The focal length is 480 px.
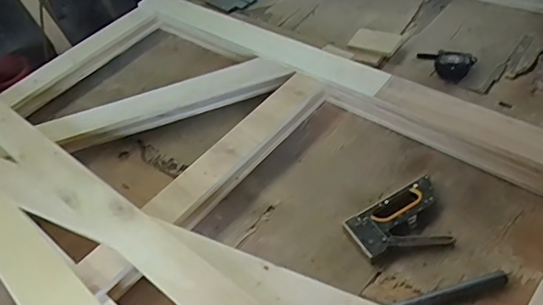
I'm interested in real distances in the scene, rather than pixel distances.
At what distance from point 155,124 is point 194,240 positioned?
0.38 meters

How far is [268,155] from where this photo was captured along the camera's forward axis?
2.909 ft

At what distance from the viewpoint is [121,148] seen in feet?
3.31

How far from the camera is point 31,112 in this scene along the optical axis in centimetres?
105.7

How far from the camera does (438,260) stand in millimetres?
738

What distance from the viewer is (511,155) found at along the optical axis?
0.77 meters

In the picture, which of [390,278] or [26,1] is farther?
[26,1]

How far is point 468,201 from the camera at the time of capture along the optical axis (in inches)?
31.77

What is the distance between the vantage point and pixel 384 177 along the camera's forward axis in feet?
2.80

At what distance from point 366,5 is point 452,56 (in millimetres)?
277

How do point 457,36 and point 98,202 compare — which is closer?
point 98,202

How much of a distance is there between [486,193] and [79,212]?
682 millimetres

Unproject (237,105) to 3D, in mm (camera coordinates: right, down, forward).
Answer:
(-73, -101, 1027)

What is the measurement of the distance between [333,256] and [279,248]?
0.09 meters

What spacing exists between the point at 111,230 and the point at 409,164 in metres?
0.52

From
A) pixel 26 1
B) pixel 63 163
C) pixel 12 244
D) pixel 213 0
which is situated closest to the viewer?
pixel 12 244

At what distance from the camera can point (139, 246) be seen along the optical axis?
727 millimetres

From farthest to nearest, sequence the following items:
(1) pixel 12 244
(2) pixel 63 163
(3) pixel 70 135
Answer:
(3) pixel 70 135, (2) pixel 63 163, (1) pixel 12 244

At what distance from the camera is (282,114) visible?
89.6 centimetres

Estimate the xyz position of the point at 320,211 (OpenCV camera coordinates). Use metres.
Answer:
(0.084, 0.103, 0.827)

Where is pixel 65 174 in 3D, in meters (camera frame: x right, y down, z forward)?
(-0.361, 0.039, 0.840)

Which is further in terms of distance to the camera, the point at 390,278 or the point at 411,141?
the point at 411,141

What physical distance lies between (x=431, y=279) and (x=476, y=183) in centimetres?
20.6
